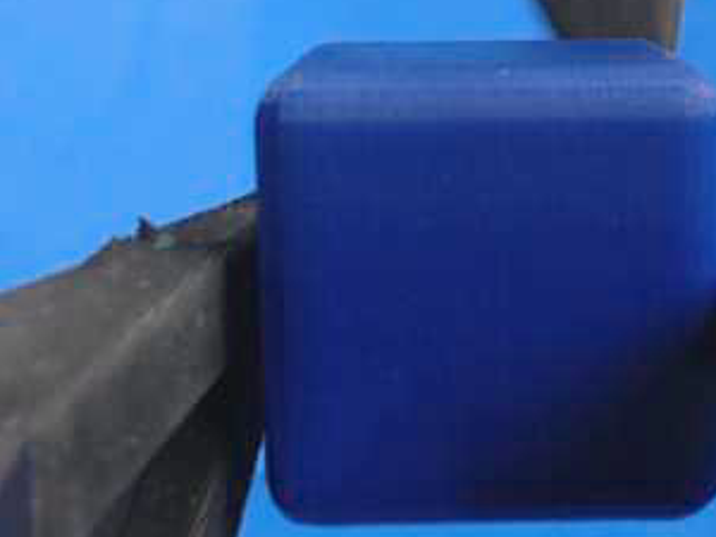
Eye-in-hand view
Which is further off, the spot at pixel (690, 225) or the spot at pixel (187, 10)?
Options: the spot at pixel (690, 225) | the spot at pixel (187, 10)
the spot at pixel (187, 10)
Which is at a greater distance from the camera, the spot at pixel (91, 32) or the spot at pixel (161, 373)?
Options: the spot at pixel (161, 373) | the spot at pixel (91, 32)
the spot at pixel (91, 32)
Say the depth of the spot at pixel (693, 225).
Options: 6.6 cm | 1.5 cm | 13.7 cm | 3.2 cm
13.7 cm
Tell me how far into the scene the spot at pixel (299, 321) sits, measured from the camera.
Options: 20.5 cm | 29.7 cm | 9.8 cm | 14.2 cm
14.2 cm
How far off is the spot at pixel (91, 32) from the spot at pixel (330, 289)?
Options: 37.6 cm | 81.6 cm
37.6 cm
